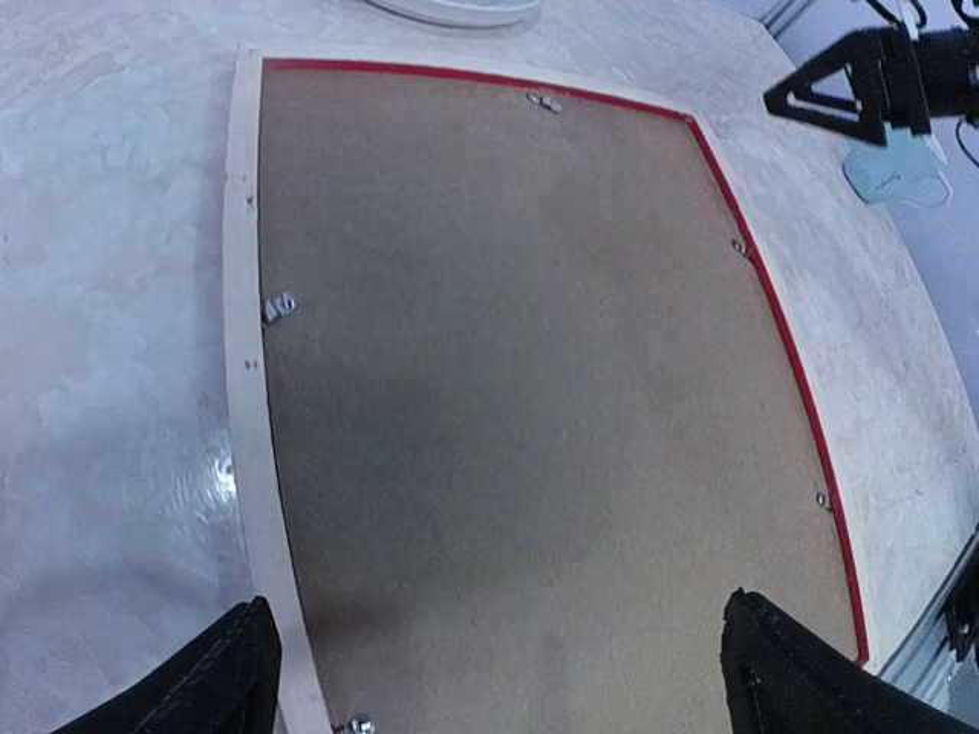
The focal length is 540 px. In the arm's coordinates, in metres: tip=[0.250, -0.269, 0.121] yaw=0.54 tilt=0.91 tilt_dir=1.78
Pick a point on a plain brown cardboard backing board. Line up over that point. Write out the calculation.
Plain brown cardboard backing board: at (545, 450)
Going straight down, the gripper lands at: (385, 605)
Error right in the image ~ 0.070 m
Error up in the image ~ 0.066 m
Image right, in the arm's axes = (cos(yaw), sin(yaw)) = (cos(0.54), sin(0.54)) = (0.858, 0.514)
Image up, in the arm's axes = (-sin(yaw), cos(yaw)) = (-0.514, 0.858)
Move = error right * image right + error up * image up = 0.070 * (0.858, 0.514) + 0.066 * (-0.514, 0.858) = (0.026, 0.093) m
Goal = tip + move = (0.250, -0.269) + (0.026, 0.093) = (0.276, -0.176) m
Distance to move = sqrt(0.026**2 + 0.093**2) = 0.097 m
Lined up before moving (within 0.02 m)? 0.097 >= 0.02, so no
